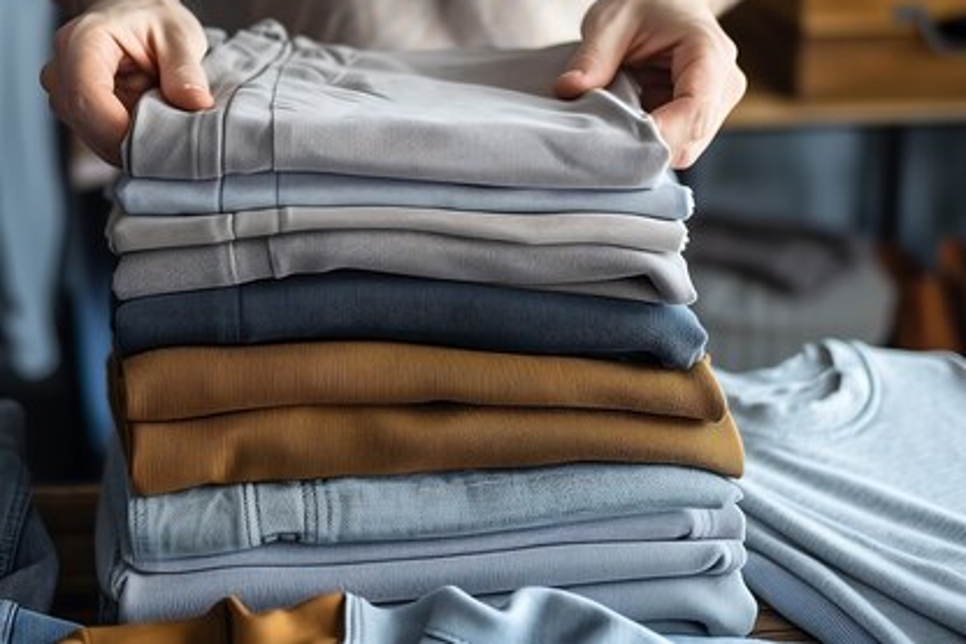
Query: How far is it from the light blue folded garment at (400,505) over to the wooden crate at (927,22)? I need it in feet.
Result: Approximately 5.0 feet.
Query: What depth does the camera see the stack of folded clothes at (412,345) at? I need it in feet.
Result: Approximately 4.6 feet.
Query: Calculate the distance from the stack of folded clothes at (412,345) to point (196,447). I need it in feet.
Result: approx 0.4 feet
